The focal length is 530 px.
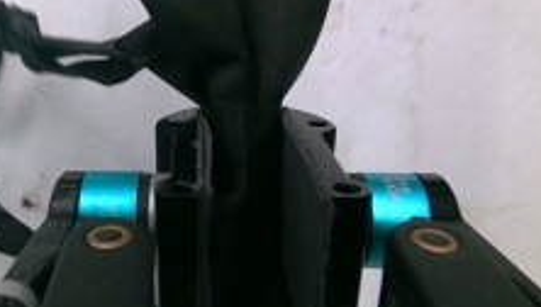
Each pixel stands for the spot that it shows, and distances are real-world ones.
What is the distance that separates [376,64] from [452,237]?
0.11 meters

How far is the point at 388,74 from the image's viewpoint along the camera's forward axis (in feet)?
0.59

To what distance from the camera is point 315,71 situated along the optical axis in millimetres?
179

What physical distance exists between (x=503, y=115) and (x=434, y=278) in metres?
0.13

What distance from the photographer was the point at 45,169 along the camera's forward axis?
16.8 centimetres

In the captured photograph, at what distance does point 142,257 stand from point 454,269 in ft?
0.12

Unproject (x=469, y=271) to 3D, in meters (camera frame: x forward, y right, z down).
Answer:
(0.068, 0.023, 0.014)

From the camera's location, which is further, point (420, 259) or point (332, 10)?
point (332, 10)

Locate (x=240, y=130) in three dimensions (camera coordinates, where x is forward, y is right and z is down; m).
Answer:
(0.083, -0.005, -0.004)

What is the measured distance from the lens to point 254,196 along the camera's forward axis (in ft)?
0.28

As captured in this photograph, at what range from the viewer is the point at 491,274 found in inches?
2.69

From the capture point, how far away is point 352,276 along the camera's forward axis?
3.08 inches

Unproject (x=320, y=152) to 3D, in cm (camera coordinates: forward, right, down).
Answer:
(8.3, 0.7, 0.0)

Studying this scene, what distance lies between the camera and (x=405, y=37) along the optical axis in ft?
0.60

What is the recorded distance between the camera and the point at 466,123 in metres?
0.18

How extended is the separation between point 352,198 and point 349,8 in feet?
0.42

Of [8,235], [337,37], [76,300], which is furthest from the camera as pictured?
[337,37]

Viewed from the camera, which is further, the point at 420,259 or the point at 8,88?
the point at 8,88

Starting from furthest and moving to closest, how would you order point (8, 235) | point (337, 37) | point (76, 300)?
point (337, 37), point (8, 235), point (76, 300)

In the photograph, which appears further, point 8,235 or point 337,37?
point 337,37

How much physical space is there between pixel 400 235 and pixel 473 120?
0.382 ft

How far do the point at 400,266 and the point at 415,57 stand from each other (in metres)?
0.12

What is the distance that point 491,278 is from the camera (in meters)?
0.07
